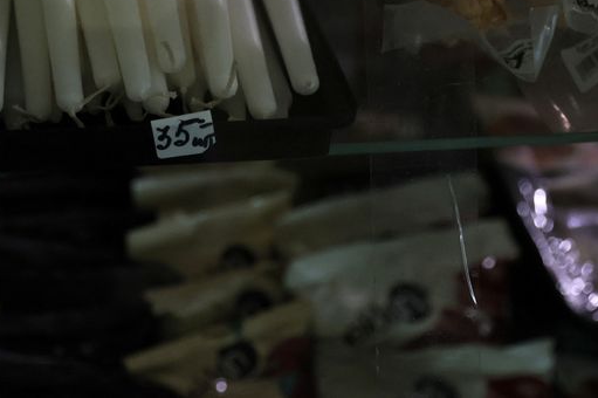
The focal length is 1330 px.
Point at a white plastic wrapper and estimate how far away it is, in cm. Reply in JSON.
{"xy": [409, 288], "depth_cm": 98.2}
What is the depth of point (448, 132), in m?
0.811
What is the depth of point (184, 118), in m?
0.742
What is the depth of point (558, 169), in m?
1.101
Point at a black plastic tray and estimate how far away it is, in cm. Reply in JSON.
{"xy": [229, 135], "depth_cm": 75.0}
